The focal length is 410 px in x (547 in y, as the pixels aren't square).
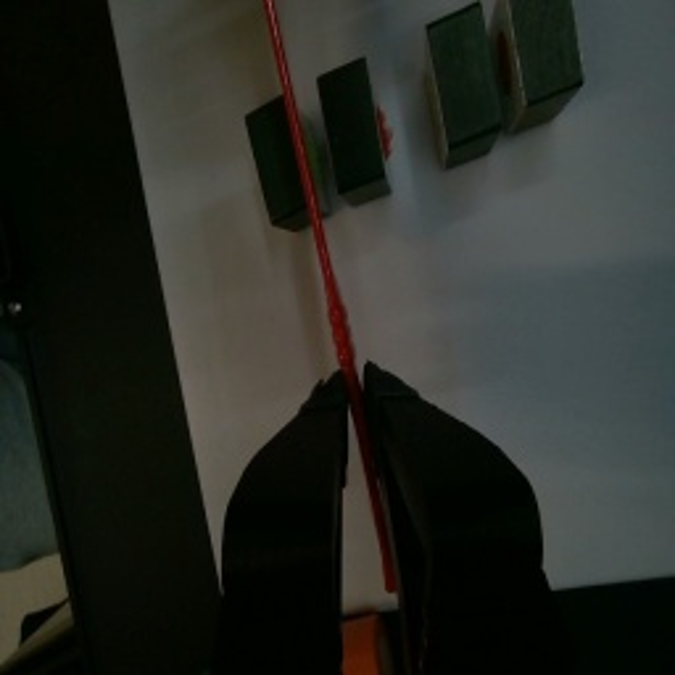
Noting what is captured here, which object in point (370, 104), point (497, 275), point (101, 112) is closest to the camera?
point (370, 104)

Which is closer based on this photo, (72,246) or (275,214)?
(275,214)

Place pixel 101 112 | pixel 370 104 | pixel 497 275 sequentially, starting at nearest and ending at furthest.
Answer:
pixel 370 104, pixel 497 275, pixel 101 112

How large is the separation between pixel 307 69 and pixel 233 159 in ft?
0.163

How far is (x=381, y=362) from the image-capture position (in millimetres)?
201

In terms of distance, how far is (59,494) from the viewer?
259mm

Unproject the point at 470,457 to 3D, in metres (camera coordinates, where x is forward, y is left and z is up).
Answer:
(0.083, -0.026, -0.018)

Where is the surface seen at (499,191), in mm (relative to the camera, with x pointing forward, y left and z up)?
(183, -71, 49)

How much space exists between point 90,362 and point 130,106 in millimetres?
113

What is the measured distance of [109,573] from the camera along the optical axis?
25.5 centimetres

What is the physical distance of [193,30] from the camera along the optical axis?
21.0 centimetres

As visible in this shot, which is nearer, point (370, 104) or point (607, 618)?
point (370, 104)

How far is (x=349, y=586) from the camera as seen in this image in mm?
210

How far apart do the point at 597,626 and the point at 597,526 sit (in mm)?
36

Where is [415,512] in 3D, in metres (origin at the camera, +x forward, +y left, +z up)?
(0.079, -0.014, -0.025)

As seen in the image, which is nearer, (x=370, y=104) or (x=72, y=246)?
(x=370, y=104)

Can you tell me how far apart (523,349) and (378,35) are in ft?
0.416

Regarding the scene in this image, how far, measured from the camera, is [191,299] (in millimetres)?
223

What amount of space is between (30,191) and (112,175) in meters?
0.059

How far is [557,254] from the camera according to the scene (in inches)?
7.11

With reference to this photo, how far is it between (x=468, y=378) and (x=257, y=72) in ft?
0.499

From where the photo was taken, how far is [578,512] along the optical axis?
187 millimetres

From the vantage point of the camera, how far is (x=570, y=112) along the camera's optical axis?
6.91 inches
